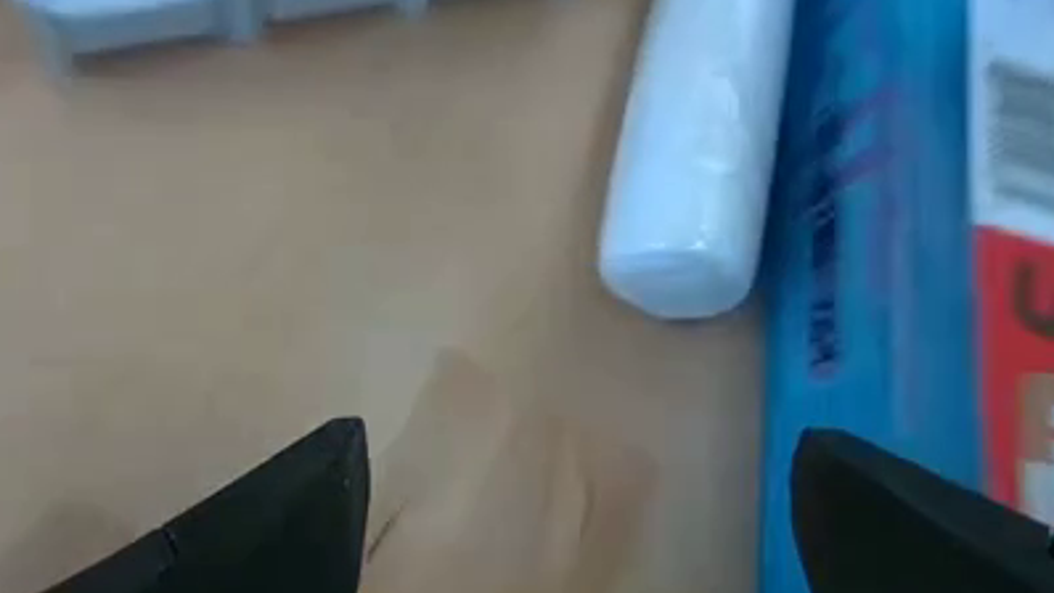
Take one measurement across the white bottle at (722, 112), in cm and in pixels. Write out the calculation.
Physical size ≈ 2.6 cm
Endpoints: (629, 97), (776, 121)
Apparent size = sqrt((776 - 629)^2 + (121 - 97)^2) = 149 px
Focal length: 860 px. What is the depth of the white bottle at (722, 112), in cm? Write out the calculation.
Distance = focal length * physical size / apparent size = 860 * 2.6 / 149 = 15.0 cm
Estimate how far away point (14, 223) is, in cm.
13.5
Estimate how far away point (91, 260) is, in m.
0.14
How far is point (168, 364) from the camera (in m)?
0.14
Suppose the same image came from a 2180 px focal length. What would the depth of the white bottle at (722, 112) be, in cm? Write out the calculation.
Distance = focal length * physical size / apparent size = 2180 * 2.6 / 149 = 38.0 cm
